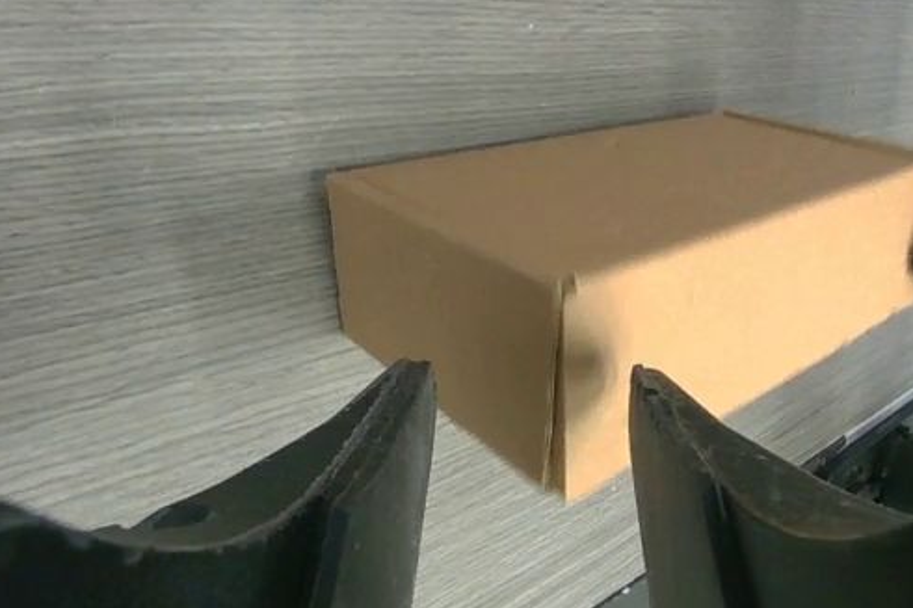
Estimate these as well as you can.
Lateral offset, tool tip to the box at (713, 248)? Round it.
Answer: right: 0.04 m
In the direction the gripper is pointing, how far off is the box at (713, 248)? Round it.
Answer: about 0.03 m
